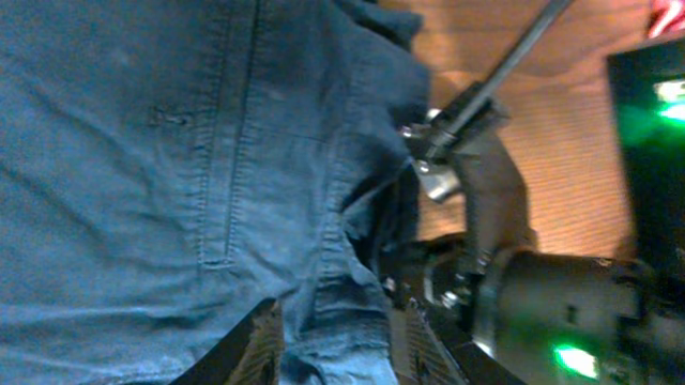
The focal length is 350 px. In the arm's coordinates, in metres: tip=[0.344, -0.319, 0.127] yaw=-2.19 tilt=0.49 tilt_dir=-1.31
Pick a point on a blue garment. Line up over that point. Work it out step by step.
Blue garment: at (203, 151)
Spot straight below the gripper: (275, 228)
Gap right in the picture: about -0.041 m
Gap up in the picture: about 0.048 m
Picture right, in the arm's axes = (cos(yaw), sin(yaw)) = (cos(-2.19), sin(-2.19)) = (-0.580, -0.814)
Picture up, in the arm's axes = (-sin(yaw), cos(yaw)) = (0.814, -0.580)
Move = gap right * picture right + gap up * picture up = -0.041 * (-0.580, -0.814) + 0.048 * (0.814, -0.580) = (0.063, 0.006) m
New position = tip + move = (0.344, -0.319) + (0.063, 0.006) = (0.407, -0.313) m
Length of the move = sqrt(0.063^2 + 0.006^2) = 0.063 m
Already lined up (within 0.02 m)? 0.063 >= 0.02, so no
